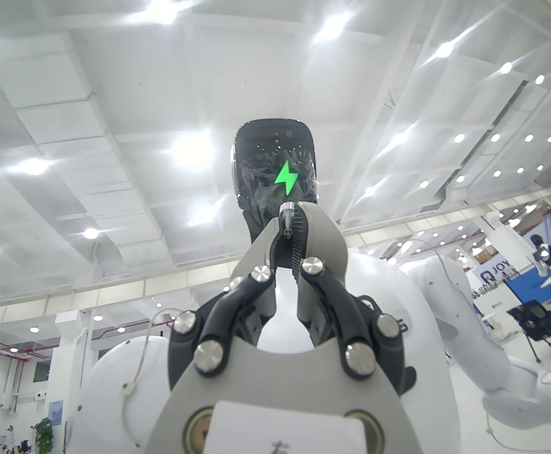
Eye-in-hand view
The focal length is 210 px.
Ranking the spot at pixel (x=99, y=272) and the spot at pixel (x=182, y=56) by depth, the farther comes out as the spot at pixel (x=99, y=272).
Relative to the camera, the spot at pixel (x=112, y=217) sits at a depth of 4.02 m.
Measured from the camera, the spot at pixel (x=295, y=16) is 2.76 m away.
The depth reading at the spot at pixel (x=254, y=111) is 3.48 m.
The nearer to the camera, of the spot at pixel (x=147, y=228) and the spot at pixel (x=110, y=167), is the spot at pixel (x=110, y=167).
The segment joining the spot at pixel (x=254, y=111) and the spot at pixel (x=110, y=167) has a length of 2.73 m.
